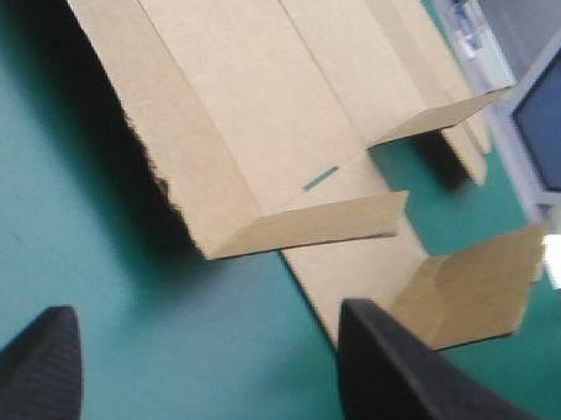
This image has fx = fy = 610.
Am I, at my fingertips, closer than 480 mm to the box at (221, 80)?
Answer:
yep
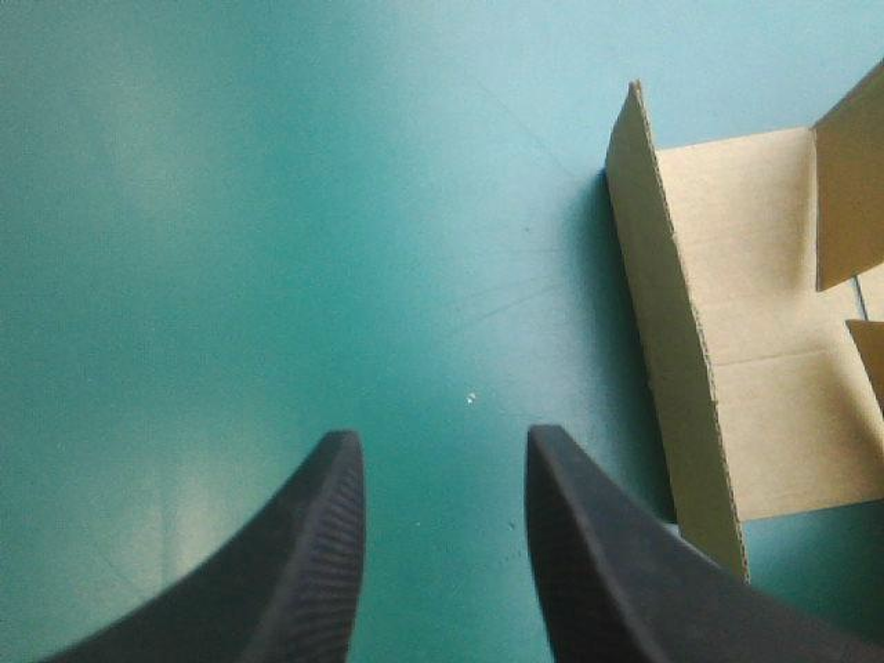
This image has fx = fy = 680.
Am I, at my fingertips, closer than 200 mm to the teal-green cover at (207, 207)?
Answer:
nope
